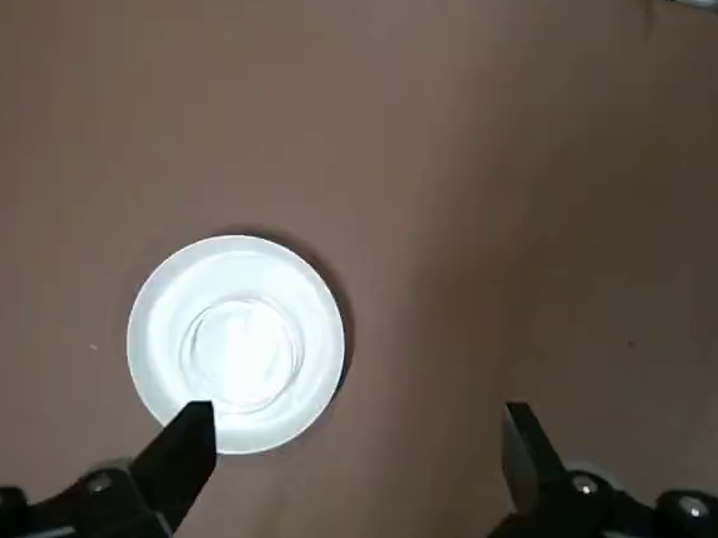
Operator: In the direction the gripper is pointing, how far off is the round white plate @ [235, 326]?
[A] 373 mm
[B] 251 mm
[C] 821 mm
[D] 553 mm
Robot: B
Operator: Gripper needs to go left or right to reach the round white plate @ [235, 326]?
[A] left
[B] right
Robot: A
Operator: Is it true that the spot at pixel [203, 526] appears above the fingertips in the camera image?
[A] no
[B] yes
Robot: A
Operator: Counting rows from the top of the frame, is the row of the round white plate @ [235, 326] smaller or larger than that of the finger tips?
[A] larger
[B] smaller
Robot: B
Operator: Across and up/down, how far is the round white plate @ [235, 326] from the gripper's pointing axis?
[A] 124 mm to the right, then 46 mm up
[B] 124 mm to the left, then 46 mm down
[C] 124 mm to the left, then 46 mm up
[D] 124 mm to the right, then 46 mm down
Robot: B
